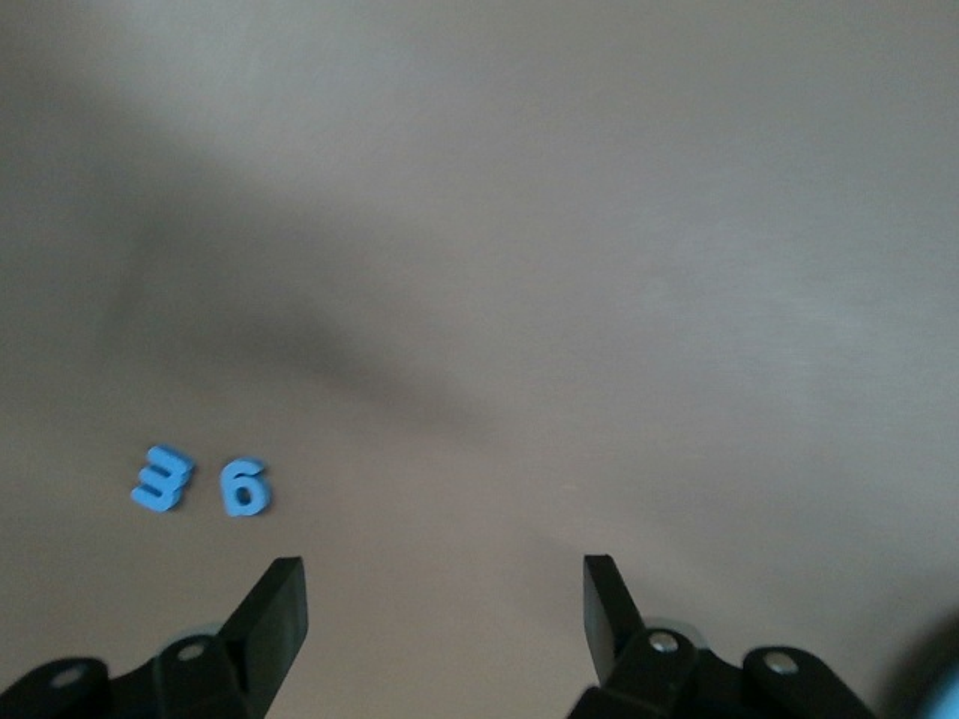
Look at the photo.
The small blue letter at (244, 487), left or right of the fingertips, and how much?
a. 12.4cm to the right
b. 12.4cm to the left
b
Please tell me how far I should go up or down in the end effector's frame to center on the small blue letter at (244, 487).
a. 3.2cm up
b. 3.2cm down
b
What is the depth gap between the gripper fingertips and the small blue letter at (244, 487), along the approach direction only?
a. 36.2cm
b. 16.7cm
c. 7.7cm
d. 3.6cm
b
